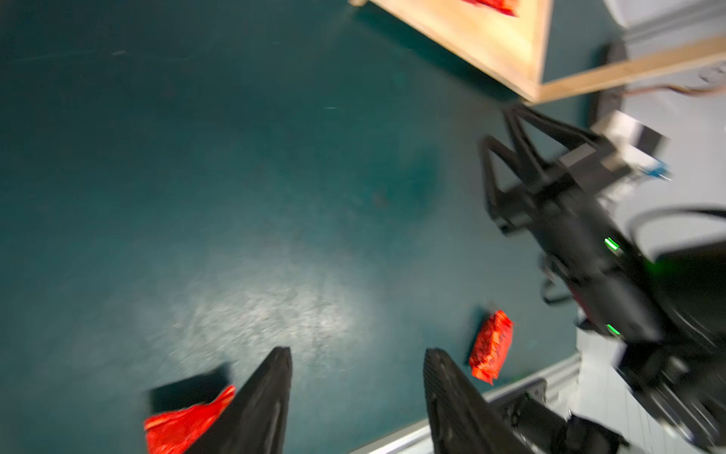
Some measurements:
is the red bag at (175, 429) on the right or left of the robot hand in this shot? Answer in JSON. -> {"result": "left"}
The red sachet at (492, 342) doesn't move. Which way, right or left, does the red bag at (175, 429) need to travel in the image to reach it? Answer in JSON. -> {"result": "right"}
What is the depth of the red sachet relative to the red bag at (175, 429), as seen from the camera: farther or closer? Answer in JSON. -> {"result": "farther"}
